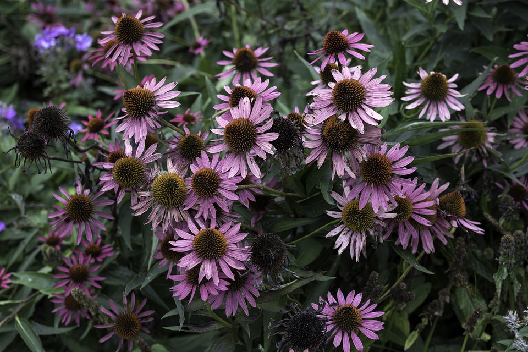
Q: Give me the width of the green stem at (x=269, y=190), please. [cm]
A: 0.5 centimetres
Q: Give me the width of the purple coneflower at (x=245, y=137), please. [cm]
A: 8.3 centimetres
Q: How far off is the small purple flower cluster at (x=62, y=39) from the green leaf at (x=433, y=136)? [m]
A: 0.793 metres
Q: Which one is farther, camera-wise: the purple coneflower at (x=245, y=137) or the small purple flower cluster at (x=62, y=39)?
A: the small purple flower cluster
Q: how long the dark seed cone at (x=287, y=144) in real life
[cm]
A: 5.6 centimetres
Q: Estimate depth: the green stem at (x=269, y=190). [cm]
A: 74.1 centimetres
